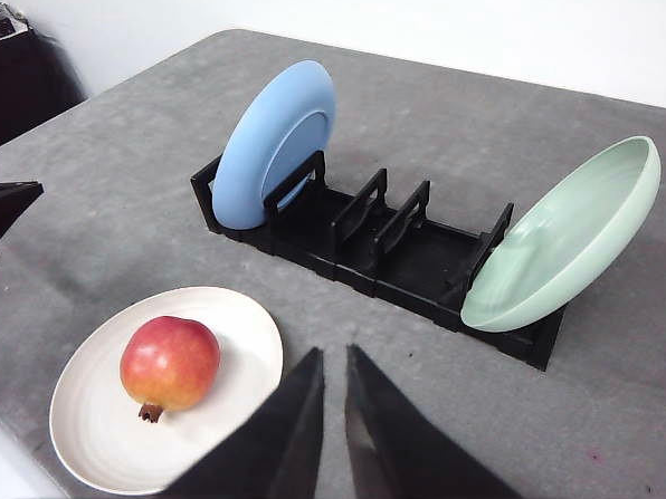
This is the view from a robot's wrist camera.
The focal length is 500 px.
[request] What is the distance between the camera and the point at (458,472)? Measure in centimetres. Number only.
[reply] 7.2
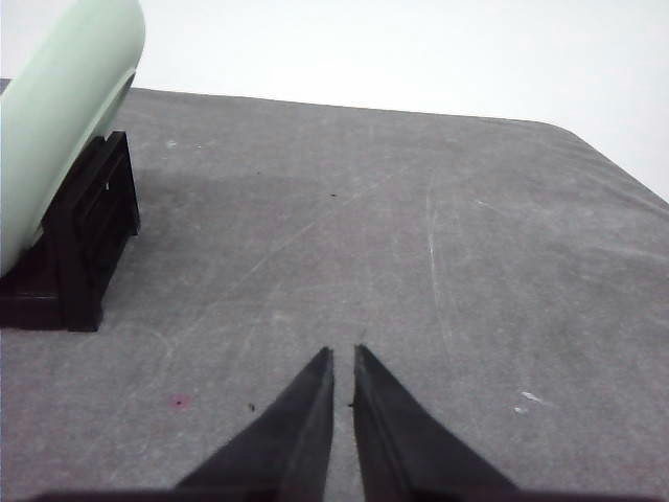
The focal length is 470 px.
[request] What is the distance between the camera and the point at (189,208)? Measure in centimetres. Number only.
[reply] 40.5
